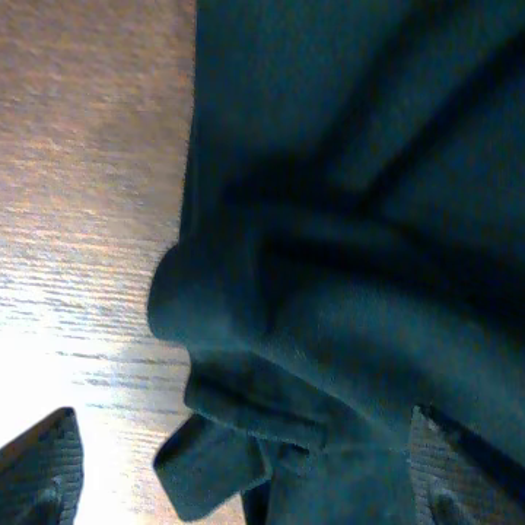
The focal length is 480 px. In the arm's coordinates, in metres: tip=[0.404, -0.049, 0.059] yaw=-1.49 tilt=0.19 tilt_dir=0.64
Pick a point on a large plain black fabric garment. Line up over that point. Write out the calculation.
Large plain black fabric garment: at (441, 257)
Where the gripper would land: (256, 368)
Gap right in the picture: about 0.052 m
Gap up in the picture: about 0.022 m
Picture right, in the arm's axes = (cos(yaw), sin(yaw)) = (cos(-1.49), sin(-1.49)) = (0.081, -0.997)
Picture up, in the arm's axes = (-sin(yaw), cos(yaw)) = (0.997, 0.081)
Move = gap right * picture right + gap up * picture up = 0.052 * (0.081, -0.997) + 0.022 * (0.997, 0.081) = (0.026, -0.050) m
Target = tip + move = (0.404, -0.049) + (0.026, -0.050) = (0.430, -0.099) m
Distance to move = sqrt(0.026^2 + (-0.050)^2) = 0.056 m
Lined up before moving (within 0.02 m)? 0.056 >= 0.02, so no
